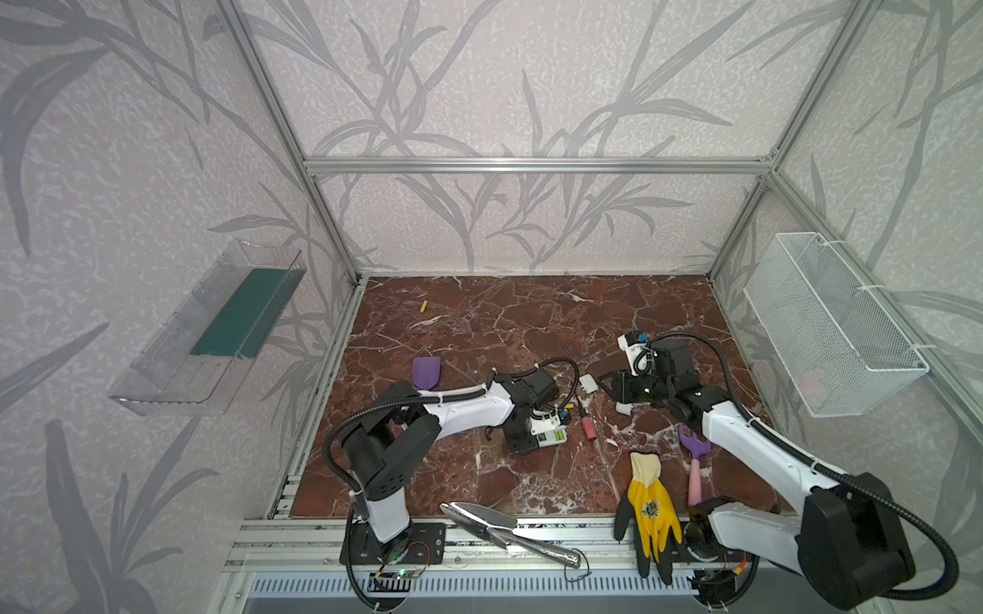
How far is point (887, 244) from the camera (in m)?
0.70
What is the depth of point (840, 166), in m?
0.80
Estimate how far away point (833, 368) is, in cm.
78.7
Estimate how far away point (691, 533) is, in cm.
68.5
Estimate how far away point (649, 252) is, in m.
1.24
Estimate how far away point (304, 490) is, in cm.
82.5
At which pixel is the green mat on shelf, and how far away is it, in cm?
(254, 311), 66.4 cm
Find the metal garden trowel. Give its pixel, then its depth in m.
(501, 529), 0.785 m
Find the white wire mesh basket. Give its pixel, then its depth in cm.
(838, 347), 65.1 cm
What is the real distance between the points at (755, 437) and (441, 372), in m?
0.72
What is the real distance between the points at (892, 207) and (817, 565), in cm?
64.8
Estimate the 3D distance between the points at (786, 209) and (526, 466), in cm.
87.0
